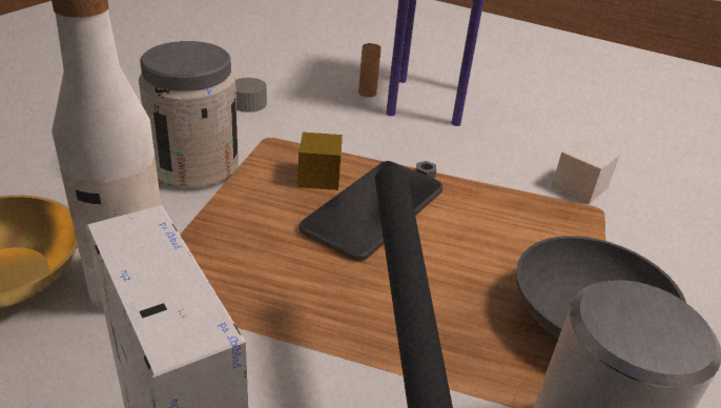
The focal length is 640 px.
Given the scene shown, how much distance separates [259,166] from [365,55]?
0.21 m

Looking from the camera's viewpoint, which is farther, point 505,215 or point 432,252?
point 505,215

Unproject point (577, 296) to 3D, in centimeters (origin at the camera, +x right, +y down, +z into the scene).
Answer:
(11.8, 5.0, 35.6)

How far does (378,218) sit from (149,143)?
8.79 inches

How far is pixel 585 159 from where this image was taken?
2.015ft

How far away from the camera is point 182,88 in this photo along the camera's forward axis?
534 millimetres

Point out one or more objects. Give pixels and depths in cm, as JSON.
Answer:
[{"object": "box", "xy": [169, 340], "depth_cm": 23.2}, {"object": "cylinder", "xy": [369, 69], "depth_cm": 76.0}, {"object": "cube", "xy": [320, 161], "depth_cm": 59.4}, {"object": "block", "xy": [584, 170], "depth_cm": 61.4}]

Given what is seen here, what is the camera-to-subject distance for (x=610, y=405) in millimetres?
328

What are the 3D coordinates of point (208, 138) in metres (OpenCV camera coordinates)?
(-0.135, -0.058, 0.565)

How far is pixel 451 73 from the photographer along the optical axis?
33.75 inches

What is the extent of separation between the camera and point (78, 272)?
0.49 metres

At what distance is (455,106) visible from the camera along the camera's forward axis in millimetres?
724

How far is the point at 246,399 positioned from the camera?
25.3 cm

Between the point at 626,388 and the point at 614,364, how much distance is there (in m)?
0.01

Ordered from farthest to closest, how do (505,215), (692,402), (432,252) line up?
(505,215) → (432,252) → (692,402)

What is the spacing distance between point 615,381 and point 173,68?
0.41 meters

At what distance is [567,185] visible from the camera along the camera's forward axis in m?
0.63
